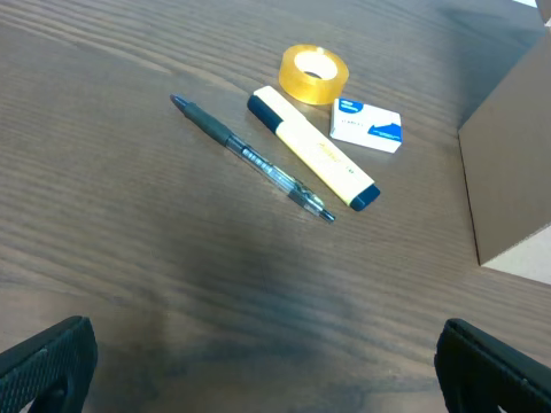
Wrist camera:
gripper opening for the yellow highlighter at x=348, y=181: 2.3 cm
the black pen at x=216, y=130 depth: 25.5 cm
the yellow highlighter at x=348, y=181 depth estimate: 24.8 cm
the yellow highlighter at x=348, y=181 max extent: 11.5 cm
